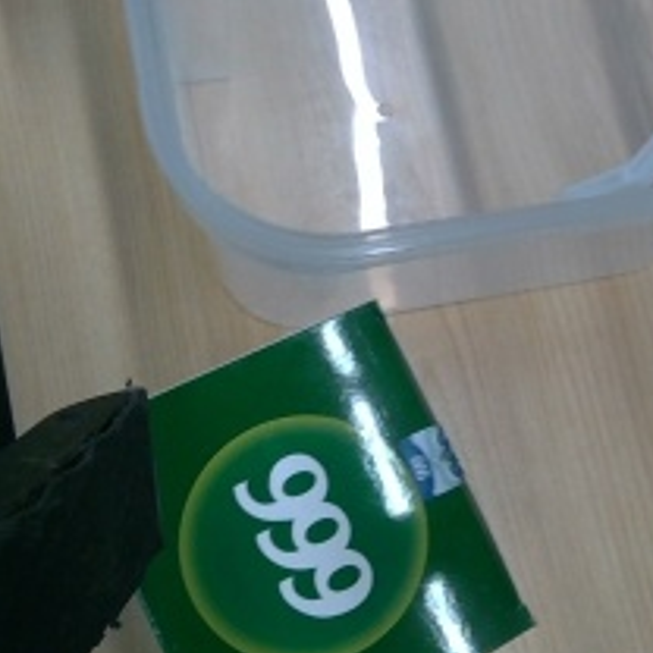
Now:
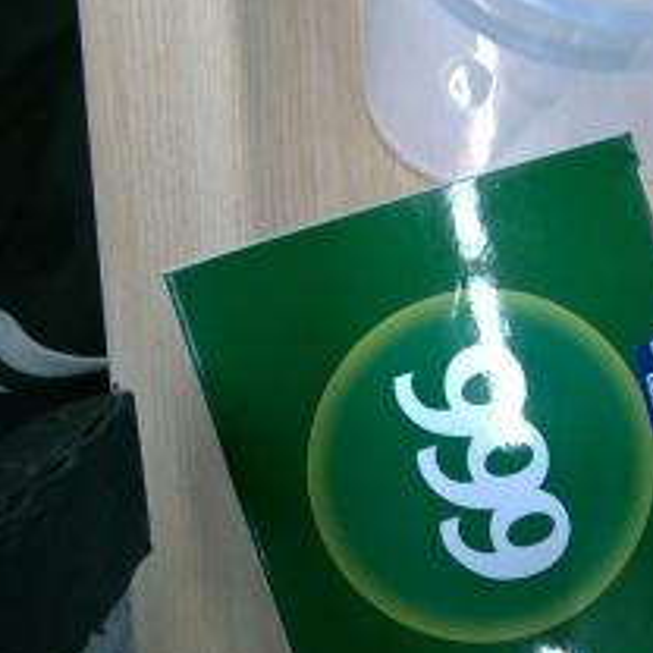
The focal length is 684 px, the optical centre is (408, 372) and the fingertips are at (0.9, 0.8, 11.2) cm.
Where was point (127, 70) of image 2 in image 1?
[24, 272]
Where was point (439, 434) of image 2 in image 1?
[269, 520]
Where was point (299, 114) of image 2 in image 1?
[167, 288]
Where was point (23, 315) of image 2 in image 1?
out of view
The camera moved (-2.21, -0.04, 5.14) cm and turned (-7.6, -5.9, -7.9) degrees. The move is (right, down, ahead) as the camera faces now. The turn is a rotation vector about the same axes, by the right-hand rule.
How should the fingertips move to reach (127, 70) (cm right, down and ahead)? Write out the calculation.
In image 1: (24, 272)
Lens distortion: small
Without the rotation = (24, 272) rotated by (7.6, 5.9, 7.9) degrees = (124, 138)
Disparity in y = 138 - 70 = 68 px
Pixels from centre = 138 - 372 = -234 px
Depth = (focal length × move down - pixels from centre × move ahead) / disparity = (684 × (-0.04) - (-234) × 5.14) / 68 = (-27.36 - (-1202.76)) / 68 = 1175.4 / 68 = 17.3 cm
Right of the camera = (x - centre x) × depth / focal length = (127 - 408) × 17.3 / 684 = -7.1 cm
Down from the camera = (y - centre y) × depth / focal length = (70 - 372) × 17.3 / 684 = -7.6 cm
From the fingertips = (right, down, depth) - fingertips = (-7.1, -7.6, 17.3) - (0.9, 0.8, 11.2) = (-8.0, -8.4, 6.1) cm
Between the fingers? no
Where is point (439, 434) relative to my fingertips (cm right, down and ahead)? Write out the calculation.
In image 1: (269, 520)
Lens distortion: small
Without the rotation = (269, 520) rotated by (7.6, 5.9, 7.9) degrees = (331, 411)
Disparity in x = 331 - 439 = -108 px
Pixels from centre = 331 - 408 = -77 px
Depth = (focal length × move right - pixels from centre × move ahead) / disparity = (684 × (-2.21) - (-77) × 5.14) / (-108) = (-1511.64 - (-395.78)) / (-108) = -1115.86 / (-108) = 10.3 cm
Right of the camera = (x - centre x) × depth / focal length = (439 - 408) × 10.3 / 684 = 0.5 cm
Down from the camera = (y - centre y) × depth / focal length = (434 - 372) × 10.3 / 684 = 0.9 cm
From the fingertips = (right, down, depth) - fingertips = (0.5, 0.9, 10.3) - (0.9, 0.8, 11.2) = (-0.4, 0.1, -0.9) cm
Between the fingers? yes
